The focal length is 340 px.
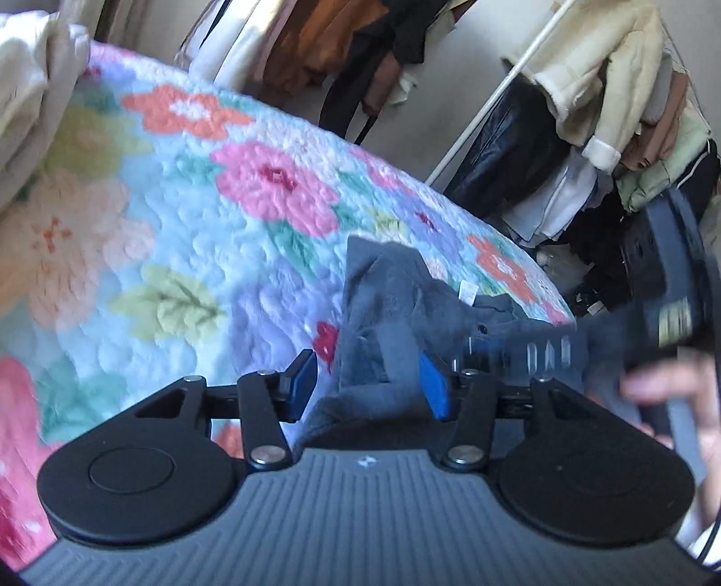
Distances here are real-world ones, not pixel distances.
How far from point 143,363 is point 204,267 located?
0.271ft

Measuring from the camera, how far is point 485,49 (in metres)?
0.94

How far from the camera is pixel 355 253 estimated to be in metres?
0.31

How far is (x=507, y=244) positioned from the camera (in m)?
0.74

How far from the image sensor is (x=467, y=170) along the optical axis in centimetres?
94.5

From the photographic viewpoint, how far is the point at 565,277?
1535mm

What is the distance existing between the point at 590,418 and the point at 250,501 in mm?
77

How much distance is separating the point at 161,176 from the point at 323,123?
0.65m

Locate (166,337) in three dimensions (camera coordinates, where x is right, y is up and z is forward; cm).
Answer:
(-10.9, -3.1, 16.0)

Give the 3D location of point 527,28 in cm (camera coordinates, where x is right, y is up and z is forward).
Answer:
(59.5, 92.9, 87.4)

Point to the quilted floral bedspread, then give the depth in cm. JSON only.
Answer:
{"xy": [203, 216], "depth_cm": 23.8}

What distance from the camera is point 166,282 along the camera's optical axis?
18.2 centimetres

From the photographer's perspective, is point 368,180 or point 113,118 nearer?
point 113,118

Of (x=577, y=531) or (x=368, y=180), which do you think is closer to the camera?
(x=577, y=531)

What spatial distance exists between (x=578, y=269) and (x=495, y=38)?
116.8 centimetres

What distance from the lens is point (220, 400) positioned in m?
0.09

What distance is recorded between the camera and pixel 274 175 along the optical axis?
1.123ft

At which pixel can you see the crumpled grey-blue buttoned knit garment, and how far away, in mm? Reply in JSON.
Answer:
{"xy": [397, 307], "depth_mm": 277}
